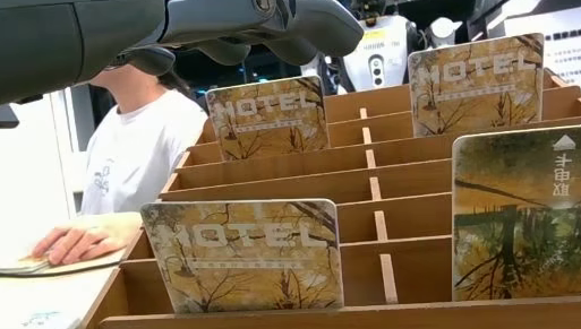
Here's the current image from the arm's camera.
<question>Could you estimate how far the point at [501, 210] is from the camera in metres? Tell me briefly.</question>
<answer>Somewhere near 0.130m.</answer>
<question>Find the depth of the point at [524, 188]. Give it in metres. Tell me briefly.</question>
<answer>Estimated at 0.128m.</answer>
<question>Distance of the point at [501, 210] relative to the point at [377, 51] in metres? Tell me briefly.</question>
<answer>That's roughly 1.884m.</answer>
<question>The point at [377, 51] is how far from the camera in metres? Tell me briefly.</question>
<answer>1.941m or so.</answer>
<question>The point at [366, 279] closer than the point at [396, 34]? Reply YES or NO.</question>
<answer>YES</answer>
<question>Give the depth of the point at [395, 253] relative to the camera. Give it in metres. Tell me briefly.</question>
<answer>Close to 0.150m.</answer>
